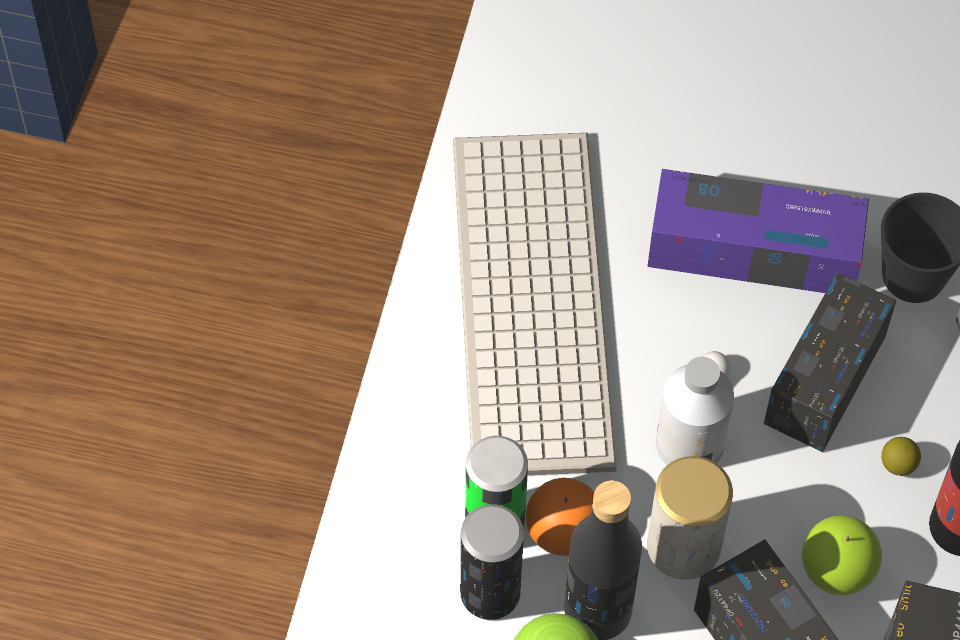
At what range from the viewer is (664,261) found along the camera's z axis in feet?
8.196

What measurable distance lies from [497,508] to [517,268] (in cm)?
32.4

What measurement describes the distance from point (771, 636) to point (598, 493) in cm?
22.6

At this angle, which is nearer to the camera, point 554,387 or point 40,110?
point 554,387

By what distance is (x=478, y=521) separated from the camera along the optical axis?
223.7 centimetres

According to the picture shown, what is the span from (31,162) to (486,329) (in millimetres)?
1067

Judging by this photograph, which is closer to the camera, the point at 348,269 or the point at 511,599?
the point at 511,599

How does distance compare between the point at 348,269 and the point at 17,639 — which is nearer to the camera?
the point at 17,639

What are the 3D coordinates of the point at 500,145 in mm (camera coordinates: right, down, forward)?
(20, -168, 2560)

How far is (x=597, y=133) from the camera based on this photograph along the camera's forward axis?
2585mm

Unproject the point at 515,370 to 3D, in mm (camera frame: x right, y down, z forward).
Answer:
(33, 46, 2443)

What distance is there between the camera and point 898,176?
2564 millimetres

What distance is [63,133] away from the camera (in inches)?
131.26

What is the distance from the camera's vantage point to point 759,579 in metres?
2.278

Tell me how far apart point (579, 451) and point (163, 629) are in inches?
32.10

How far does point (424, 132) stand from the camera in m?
3.366

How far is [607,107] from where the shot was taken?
2599 mm
